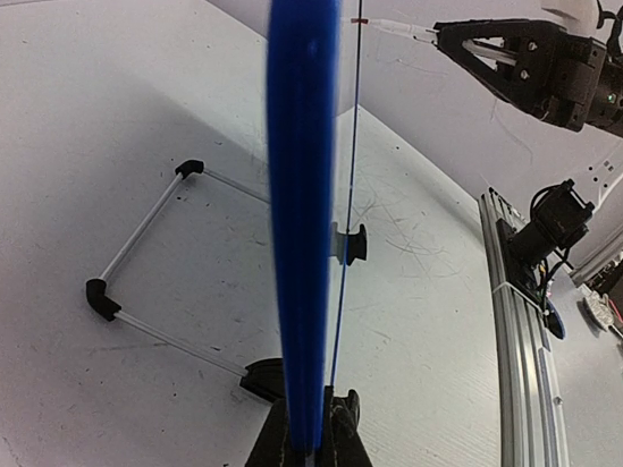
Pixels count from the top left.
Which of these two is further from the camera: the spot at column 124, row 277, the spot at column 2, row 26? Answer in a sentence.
I'd go with the spot at column 2, row 26.
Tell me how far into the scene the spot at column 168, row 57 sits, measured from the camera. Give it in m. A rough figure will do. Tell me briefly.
0.43 metres from the camera.
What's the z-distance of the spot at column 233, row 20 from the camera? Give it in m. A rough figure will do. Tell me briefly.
Estimated at 0.67 metres.
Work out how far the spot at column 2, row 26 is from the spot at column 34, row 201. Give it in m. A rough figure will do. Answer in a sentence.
I get 0.27 metres.
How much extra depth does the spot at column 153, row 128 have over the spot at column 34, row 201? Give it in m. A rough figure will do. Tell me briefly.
0.12 metres, approximately.
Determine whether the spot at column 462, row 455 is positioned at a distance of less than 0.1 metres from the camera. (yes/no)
No
